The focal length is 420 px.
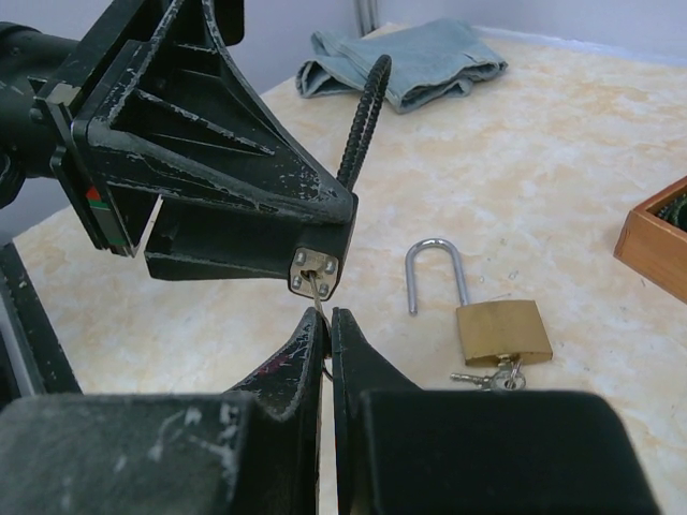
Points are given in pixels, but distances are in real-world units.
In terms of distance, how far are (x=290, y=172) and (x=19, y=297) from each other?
1.497 ft

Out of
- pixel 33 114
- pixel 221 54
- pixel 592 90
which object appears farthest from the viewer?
pixel 592 90

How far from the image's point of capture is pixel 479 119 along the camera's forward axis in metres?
0.499

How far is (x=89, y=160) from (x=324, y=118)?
0.482 m

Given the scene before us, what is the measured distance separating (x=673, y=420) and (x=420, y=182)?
286mm

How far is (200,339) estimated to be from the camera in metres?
0.357

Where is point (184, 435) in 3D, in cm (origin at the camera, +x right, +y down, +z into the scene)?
(-1.2, 1.3, 3.2)

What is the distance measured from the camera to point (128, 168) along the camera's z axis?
0.417ft

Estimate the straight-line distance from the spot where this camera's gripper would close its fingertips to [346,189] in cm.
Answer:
4.6

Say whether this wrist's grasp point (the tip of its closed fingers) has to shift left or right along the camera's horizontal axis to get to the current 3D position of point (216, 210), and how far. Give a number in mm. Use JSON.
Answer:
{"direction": "left", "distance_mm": 50}

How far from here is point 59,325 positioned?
1.320 ft

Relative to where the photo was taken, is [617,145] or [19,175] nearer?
[19,175]

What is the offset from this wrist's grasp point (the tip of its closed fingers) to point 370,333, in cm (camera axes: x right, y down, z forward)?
(2.5, 3.6, 17.8)

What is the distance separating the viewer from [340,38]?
2.071 ft

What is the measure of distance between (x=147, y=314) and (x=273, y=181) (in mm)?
303

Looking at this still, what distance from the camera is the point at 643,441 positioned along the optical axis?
0.792 feet

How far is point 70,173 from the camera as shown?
13.5 centimetres

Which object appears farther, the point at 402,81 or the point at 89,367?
the point at 402,81

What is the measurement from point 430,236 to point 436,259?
0.094ft

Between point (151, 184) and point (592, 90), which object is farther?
point (592, 90)

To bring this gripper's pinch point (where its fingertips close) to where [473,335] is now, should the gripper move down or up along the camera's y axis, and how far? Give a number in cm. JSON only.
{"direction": "down", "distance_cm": 3.2}

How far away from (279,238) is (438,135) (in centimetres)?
37.4

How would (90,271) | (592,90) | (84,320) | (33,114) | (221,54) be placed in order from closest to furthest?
(33,114) < (221,54) < (84,320) < (90,271) < (592,90)

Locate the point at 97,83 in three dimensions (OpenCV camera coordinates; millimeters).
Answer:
(-80, -58, 135)

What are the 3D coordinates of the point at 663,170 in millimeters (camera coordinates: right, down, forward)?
(297, -84, 385)

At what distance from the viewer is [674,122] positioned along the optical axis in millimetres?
426

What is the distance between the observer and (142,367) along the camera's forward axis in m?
0.349
